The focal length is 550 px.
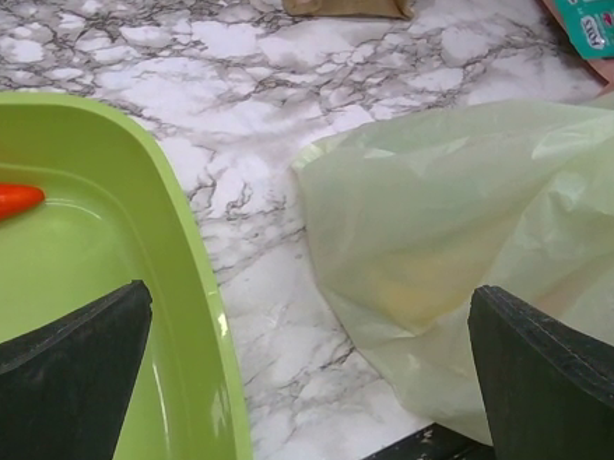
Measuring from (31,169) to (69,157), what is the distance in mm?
26

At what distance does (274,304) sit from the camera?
15.57 inches

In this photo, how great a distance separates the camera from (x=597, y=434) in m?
0.077

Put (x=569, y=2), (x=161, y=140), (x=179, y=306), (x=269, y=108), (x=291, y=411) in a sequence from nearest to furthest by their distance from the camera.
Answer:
1. (x=179, y=306)
2. (x=291, y=411)
3. (x=161, y=140)
4. (x=269, y=108)
5. (x=569, y=2)

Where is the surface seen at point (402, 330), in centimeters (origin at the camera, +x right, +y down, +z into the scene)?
(6.6, 6.9, 37.5)

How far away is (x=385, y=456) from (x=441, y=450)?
4.6cm

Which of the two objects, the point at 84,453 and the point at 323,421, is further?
the point at 323,421

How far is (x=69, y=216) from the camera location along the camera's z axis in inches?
14.57

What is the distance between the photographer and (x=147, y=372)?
1.136 feet

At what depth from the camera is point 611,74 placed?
24.56 inches

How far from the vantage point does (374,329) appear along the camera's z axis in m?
0.388

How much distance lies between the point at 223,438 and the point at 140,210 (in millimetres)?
150

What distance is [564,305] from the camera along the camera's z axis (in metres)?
0.273

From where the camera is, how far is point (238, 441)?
0.894 ft

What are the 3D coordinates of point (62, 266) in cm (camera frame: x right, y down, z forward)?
(-15.6, 2.3, 35.7)

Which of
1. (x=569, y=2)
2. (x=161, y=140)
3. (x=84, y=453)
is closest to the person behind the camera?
(x=84, y=453)

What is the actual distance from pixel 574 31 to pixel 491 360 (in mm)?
610

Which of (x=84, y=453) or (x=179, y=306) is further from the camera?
(x=179, y=306)

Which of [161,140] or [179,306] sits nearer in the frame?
[179,306]

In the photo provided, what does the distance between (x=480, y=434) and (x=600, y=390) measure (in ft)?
1.050

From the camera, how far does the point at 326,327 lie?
0.401 meters

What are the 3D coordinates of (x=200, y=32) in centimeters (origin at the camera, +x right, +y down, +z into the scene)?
(-9.1, -17.0, 47.6)

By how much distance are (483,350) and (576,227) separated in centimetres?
14.3
